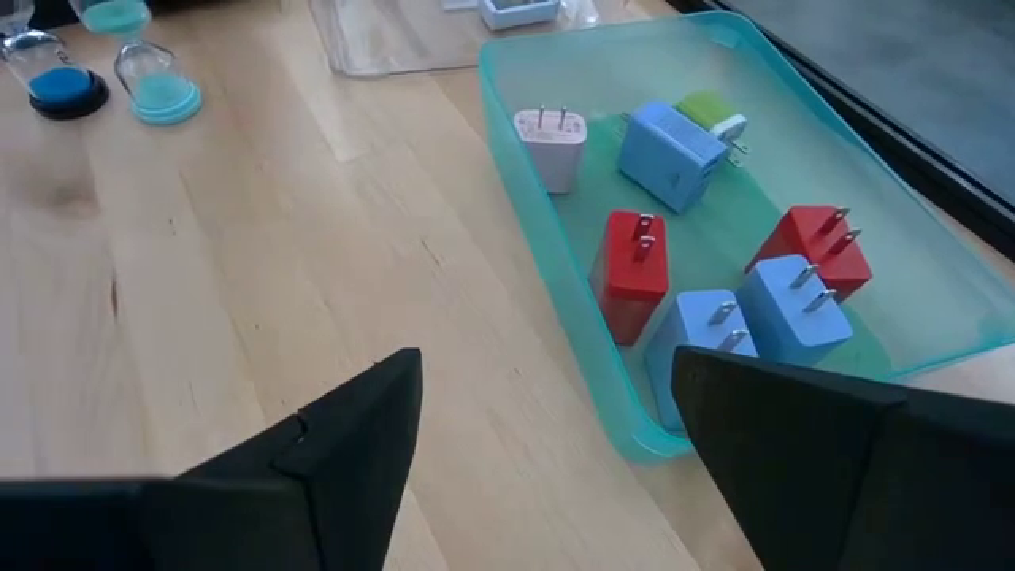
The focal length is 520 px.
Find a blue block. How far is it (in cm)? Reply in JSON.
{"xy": [670, 154], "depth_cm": 30.5}
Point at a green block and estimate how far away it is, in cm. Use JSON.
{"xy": [709, 116], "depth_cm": 33.5}
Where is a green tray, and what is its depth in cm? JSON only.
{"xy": [554, 302], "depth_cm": 29.3}
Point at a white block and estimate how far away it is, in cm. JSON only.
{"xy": [552, 149], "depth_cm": 30.3}
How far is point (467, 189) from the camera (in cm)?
33.7
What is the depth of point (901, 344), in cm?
28.6
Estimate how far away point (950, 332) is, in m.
0.263
